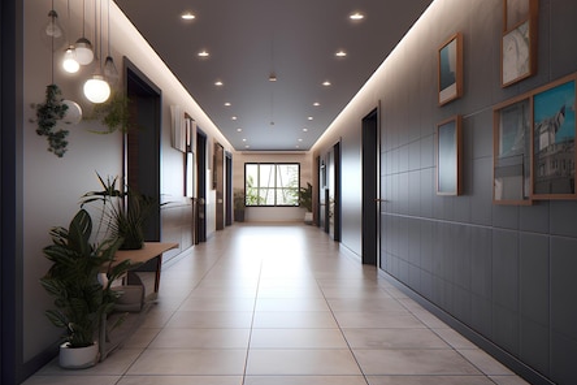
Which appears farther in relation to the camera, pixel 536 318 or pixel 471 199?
pixel 471 199

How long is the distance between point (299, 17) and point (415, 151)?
77.2 inches

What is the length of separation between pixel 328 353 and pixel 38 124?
8.68 feet

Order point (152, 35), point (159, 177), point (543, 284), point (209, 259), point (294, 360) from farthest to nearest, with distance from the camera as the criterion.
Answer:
point (209, 259) → point (159, 177) → point (152, 35) → point (294, 360) → point (543, 284)

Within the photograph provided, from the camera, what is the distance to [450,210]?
4.35 m

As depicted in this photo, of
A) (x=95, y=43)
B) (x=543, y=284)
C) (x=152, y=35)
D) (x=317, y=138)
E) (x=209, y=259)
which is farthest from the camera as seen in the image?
(x=317, y=138)

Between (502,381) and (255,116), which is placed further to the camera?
(255,116)

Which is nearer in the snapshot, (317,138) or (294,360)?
(294,360)

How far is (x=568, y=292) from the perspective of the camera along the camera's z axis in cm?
265

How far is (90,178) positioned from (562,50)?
3.71 meters

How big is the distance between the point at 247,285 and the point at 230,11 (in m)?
3.36

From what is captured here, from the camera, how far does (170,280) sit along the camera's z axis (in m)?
6.56

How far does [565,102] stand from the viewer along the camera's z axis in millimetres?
2611

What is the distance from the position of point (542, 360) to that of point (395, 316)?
6.07ft

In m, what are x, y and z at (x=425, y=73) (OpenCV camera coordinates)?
(1.45, -1.26, 5.09)

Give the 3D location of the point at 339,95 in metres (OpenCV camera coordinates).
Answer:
(0.93, -1.77, 8.71)

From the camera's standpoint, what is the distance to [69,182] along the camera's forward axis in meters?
3.77

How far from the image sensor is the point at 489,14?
361 centimetres

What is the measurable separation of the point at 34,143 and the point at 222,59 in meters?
3.55

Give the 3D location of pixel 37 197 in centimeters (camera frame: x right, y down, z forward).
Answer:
(-173, 3, 323)

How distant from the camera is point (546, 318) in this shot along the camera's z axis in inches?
112

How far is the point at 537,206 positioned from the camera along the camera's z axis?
9.64 feet

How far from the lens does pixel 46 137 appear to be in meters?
3.32
